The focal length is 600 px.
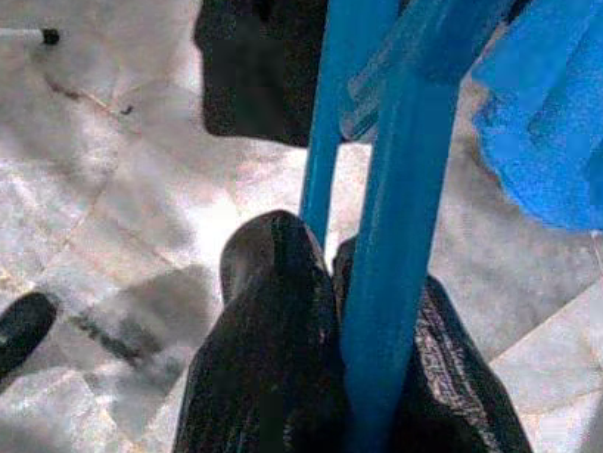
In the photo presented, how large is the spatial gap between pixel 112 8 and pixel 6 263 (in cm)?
45.7

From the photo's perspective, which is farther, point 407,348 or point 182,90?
point 182,90

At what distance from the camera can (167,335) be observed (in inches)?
30.36

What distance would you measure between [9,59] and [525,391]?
91.5 cm

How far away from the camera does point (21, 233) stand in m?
0.804

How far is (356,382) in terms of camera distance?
0.205 feet

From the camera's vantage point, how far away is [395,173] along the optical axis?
0.061 metres

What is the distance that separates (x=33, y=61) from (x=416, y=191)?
3.249 feet

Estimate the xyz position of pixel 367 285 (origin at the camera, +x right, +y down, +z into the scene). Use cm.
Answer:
(0.7, 0.6, 6.2)

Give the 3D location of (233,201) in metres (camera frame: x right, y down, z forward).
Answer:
(-0.099, -0.037, 0.856)

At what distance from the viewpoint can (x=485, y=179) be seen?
939mm

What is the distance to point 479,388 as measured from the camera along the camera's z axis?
0.063 m

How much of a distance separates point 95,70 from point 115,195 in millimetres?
223

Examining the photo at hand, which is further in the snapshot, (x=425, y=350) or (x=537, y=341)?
(x=537, y=341)

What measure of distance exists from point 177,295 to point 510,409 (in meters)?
0.756

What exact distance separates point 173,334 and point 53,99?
16.21 inches

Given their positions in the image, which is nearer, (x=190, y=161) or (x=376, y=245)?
(x=376, y=245)

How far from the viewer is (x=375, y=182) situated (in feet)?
0.202

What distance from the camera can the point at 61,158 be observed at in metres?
0.854

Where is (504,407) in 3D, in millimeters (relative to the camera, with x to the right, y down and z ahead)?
(22, 19, 63)

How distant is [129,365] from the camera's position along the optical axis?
2.468 feet
